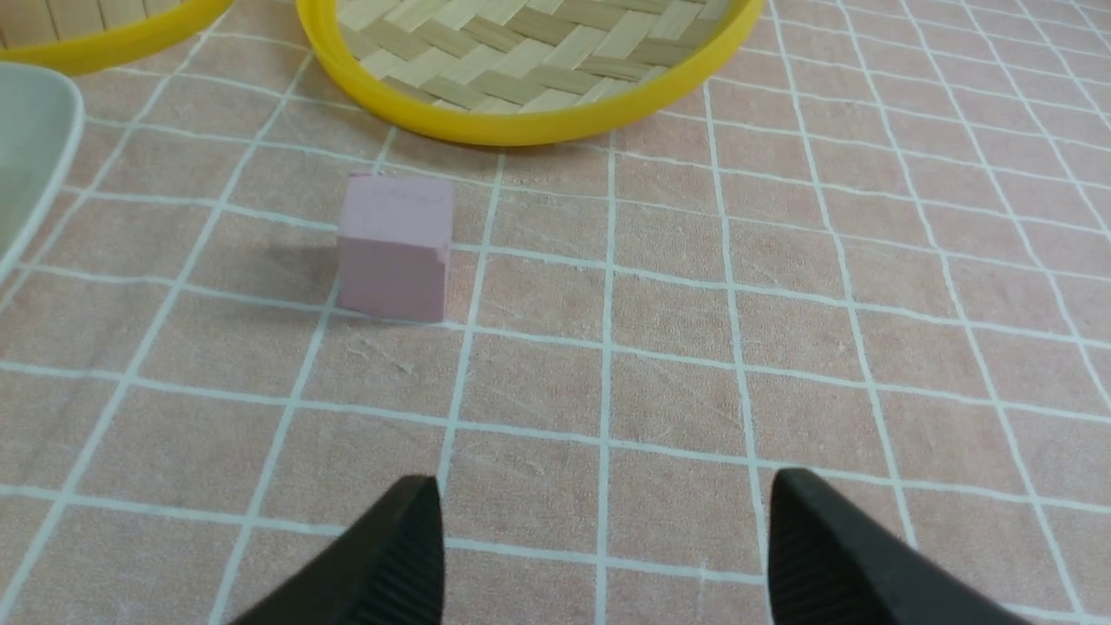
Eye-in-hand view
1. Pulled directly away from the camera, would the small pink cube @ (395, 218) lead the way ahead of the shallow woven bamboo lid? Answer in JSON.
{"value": "no"}
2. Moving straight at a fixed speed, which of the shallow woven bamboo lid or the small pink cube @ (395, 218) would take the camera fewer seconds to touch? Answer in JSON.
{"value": "the small pink cube"}
